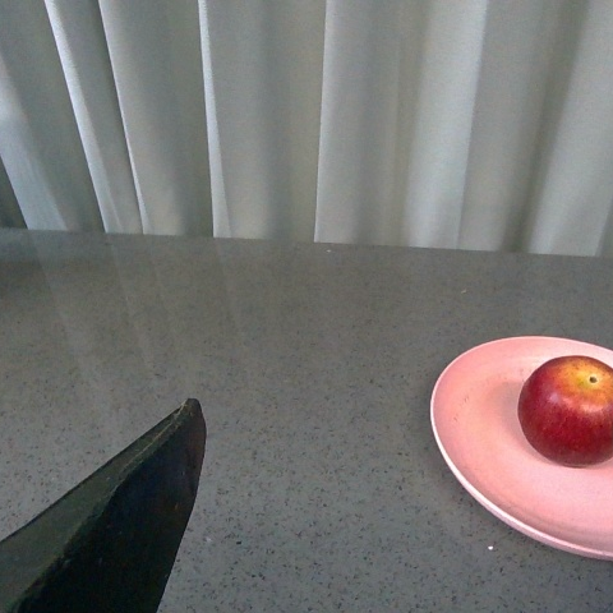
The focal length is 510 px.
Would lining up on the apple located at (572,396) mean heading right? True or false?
True
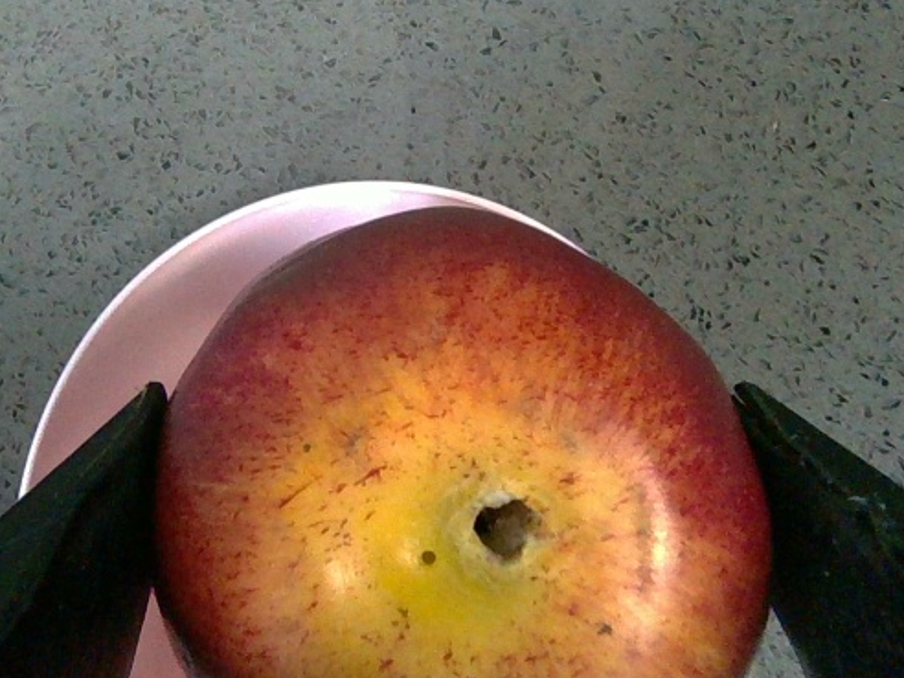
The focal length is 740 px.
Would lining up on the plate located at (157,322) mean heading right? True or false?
False
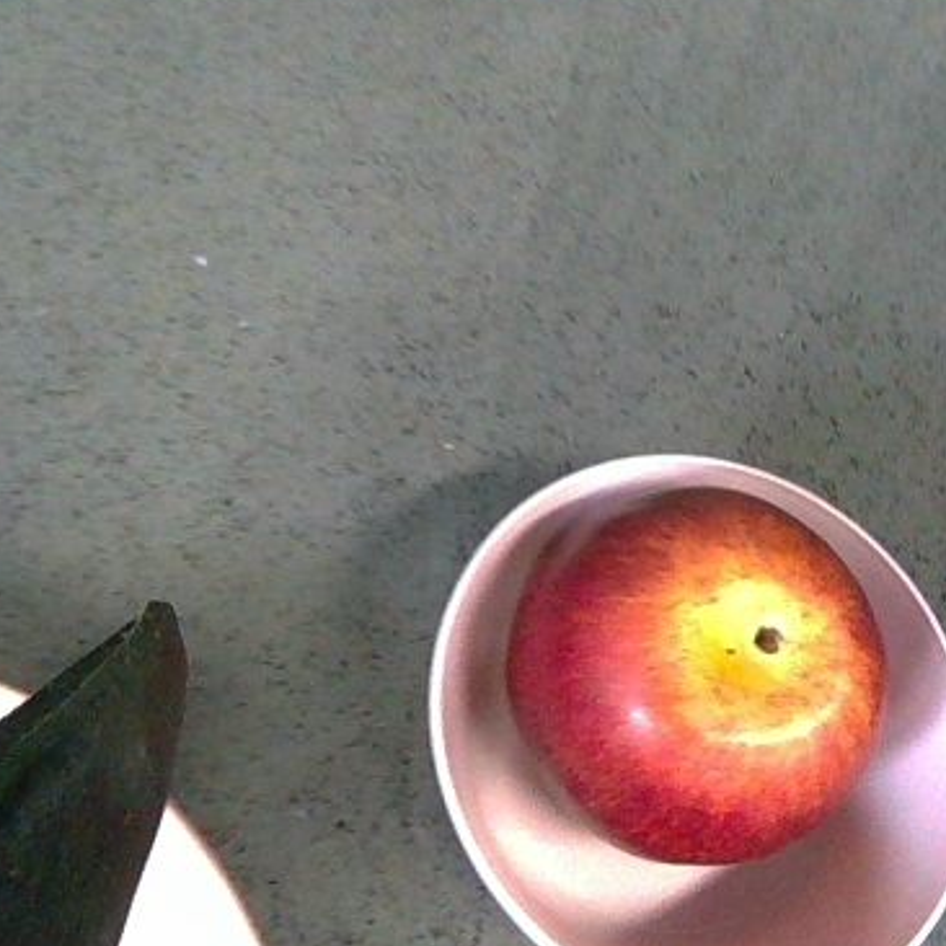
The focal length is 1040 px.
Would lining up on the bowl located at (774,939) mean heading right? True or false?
True
